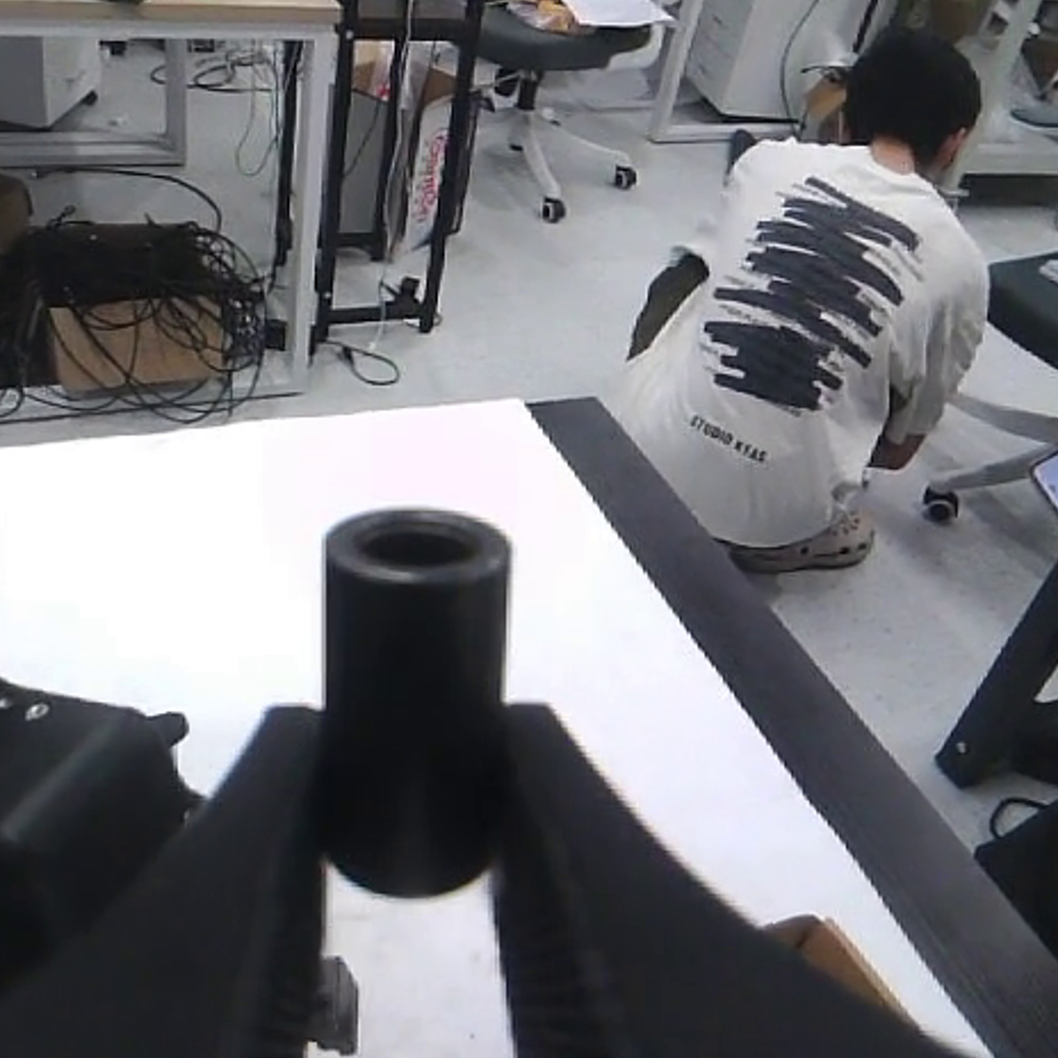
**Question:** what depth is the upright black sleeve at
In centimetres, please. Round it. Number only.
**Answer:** 10

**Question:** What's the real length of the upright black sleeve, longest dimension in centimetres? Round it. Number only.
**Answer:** 4

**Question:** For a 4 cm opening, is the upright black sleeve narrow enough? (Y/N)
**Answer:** Y

